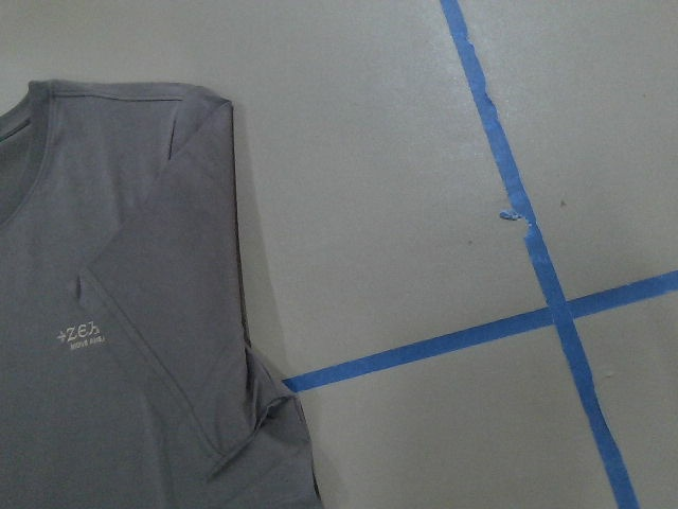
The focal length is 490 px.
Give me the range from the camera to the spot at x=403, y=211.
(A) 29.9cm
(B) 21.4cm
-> A
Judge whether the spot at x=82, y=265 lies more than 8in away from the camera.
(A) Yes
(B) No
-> A
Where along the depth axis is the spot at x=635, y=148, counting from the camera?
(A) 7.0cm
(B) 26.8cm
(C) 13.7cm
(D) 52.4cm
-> B
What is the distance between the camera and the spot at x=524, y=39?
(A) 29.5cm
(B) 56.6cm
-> A
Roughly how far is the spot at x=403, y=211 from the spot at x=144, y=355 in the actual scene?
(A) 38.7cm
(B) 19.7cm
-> B
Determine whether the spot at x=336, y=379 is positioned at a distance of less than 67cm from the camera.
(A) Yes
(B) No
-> A
